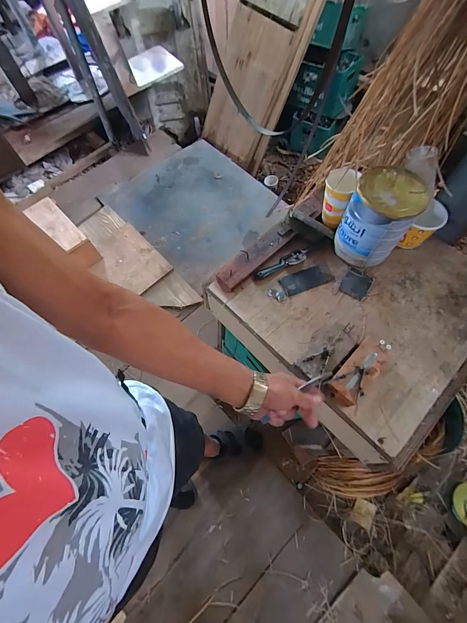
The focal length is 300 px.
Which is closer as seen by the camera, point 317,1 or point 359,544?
point 359,544

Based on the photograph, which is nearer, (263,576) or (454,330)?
(454,330)

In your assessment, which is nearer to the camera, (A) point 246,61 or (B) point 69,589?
(B) point 69,589

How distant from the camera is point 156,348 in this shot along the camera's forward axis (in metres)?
0.372

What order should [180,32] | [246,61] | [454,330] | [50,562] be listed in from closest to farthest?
[50,562] → [454,330] → [246,61] → [180,32]

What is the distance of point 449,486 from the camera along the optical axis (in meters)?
1.212

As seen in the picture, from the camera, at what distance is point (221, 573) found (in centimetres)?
106.7

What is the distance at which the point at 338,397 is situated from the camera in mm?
528

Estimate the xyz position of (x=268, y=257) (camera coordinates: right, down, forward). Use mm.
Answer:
(79, -121, 665)

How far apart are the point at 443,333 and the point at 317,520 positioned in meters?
0.932

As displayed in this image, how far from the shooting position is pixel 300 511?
114.5cm

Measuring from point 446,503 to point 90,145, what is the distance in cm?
292.8

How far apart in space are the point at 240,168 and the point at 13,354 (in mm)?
1952

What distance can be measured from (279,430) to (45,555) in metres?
1.145

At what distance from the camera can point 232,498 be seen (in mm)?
1162

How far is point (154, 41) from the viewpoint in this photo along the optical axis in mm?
1917

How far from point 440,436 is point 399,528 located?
1.591ft

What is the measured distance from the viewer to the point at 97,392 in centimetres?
27.3

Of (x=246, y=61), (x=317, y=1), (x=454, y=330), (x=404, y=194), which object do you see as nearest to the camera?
(x=404, y=194)

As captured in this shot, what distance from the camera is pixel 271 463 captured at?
3.929 ft

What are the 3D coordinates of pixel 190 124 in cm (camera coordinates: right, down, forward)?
(-30.7, -133.2, 211.2)

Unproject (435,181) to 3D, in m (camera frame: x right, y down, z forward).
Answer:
(0.392, -0.252, 0.575)

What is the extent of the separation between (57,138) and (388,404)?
276.7cm
